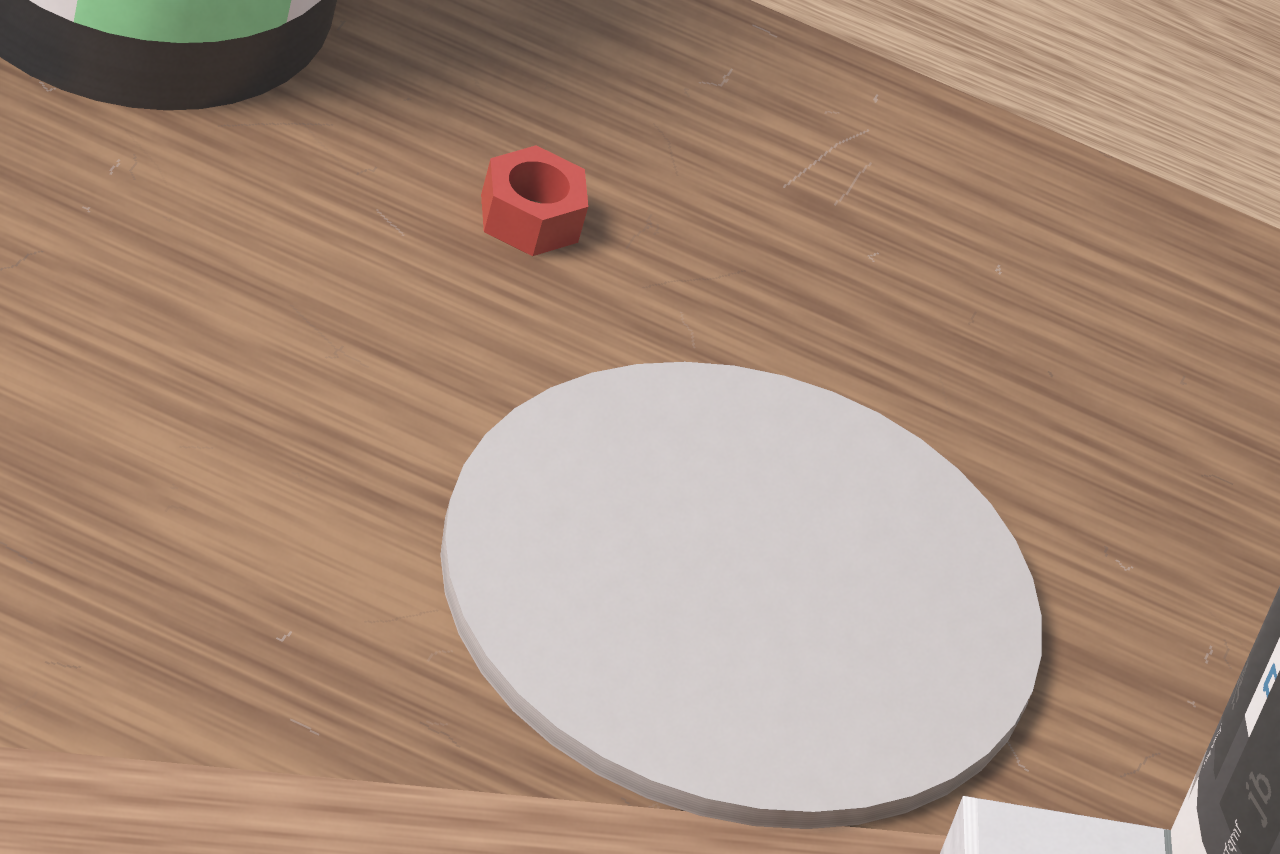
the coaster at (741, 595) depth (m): 0.760
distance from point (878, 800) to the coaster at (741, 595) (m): 0.044
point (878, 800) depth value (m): 0.736
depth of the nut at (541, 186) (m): 0.820
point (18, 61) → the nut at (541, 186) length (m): 0.089
